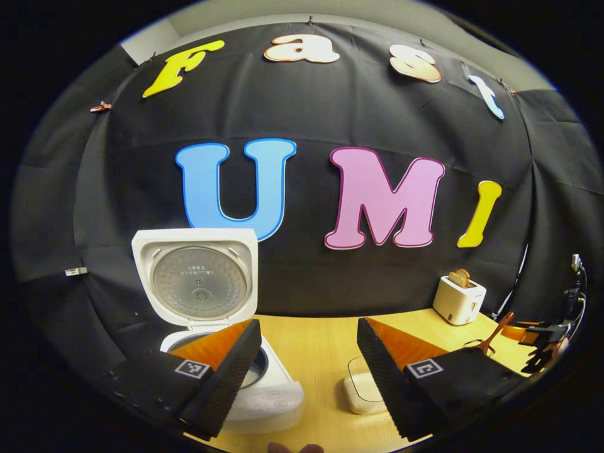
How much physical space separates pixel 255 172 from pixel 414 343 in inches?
19.77

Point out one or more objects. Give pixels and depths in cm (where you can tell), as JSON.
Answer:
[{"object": "rice cooker", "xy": [268, 405]}, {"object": "clear rice container", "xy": [363, 394]}, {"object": "table", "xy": [319, 352], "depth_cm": 48.4}]

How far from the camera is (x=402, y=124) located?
0.451 metres

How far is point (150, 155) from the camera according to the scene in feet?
1.491

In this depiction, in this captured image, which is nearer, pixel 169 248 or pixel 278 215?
pixel 169 248

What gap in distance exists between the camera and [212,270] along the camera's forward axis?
354 millimetres

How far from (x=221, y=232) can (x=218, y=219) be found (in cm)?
19.7

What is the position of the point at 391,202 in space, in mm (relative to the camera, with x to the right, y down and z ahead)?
(239, -73, 502)

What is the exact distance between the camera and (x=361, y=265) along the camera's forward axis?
57.0 cm

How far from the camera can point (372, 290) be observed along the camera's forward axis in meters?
0.607

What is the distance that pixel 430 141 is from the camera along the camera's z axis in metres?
0.451

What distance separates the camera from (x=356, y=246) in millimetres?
545

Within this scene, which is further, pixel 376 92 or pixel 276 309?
pixel 276 309

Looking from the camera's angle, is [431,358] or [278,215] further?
[278,215]

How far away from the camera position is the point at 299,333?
1.911ft

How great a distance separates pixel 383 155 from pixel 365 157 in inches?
2.07

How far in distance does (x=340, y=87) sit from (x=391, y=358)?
63.5cm

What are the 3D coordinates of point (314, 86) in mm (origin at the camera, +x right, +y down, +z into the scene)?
(30, -444, 433)
